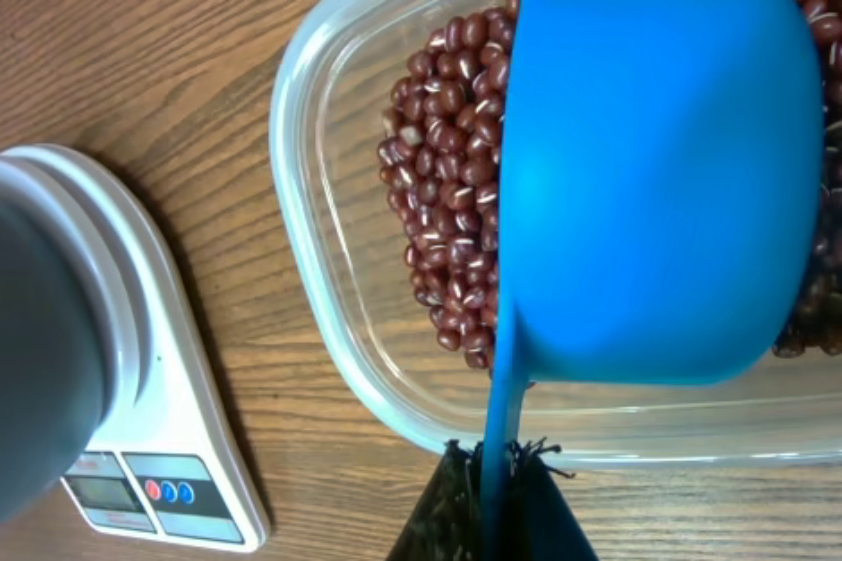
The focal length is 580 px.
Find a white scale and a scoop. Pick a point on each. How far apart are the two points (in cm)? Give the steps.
White scale: pixel (160, 486), depth ≈ 30.4 cm
Scoop: pixel (661, 153), depth ≈ 8.8 cm
Offset in the image plane ≈ 24.5 cm
Depth offset = 30.4 − 8.8 = 21.6 cm
Distance = √(offset in the image plane² + depth offset²) = √(24.5² + 21.6²) = 32.7 cm
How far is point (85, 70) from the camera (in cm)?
27.4
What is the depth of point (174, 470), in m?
0.292
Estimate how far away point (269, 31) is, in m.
0.225
